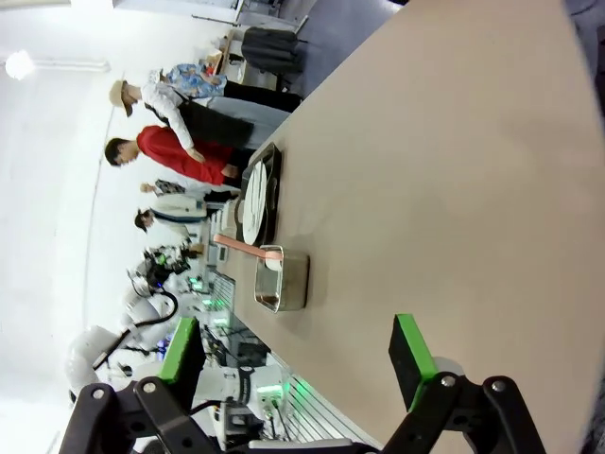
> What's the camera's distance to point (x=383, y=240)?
Somewhere near 42.8 centimeters.
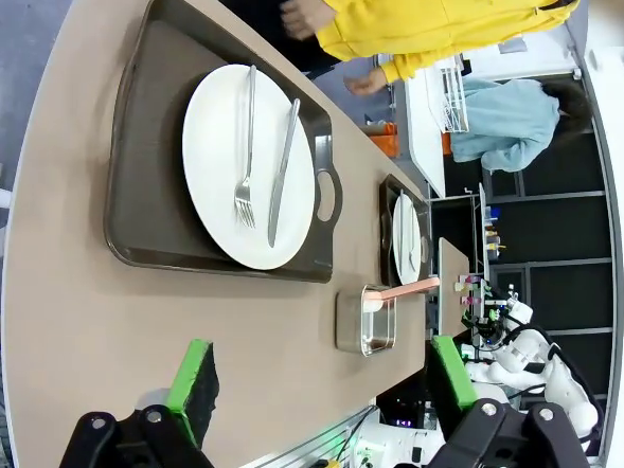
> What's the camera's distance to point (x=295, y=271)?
Somewhere near 54.2 centimeters.
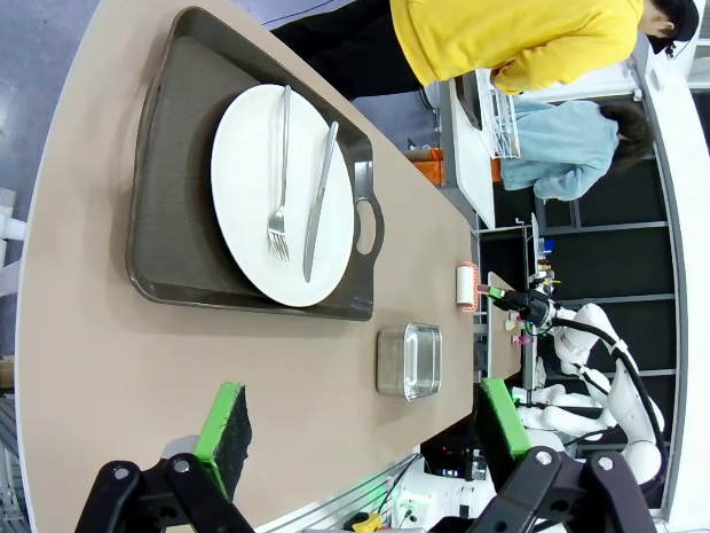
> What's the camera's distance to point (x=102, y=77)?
Somewhere near 27.5 centimeters.
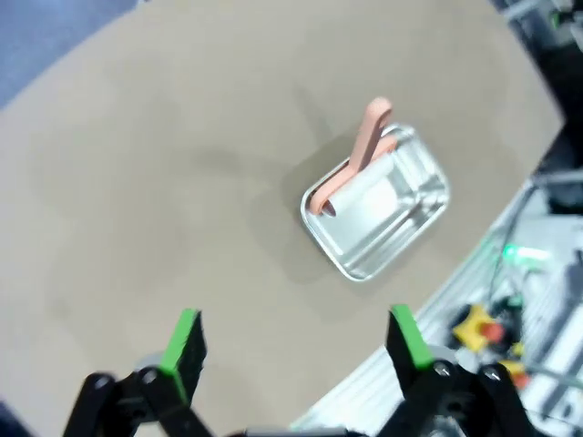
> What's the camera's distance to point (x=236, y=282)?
Somewhere near 39.2 centimeters.
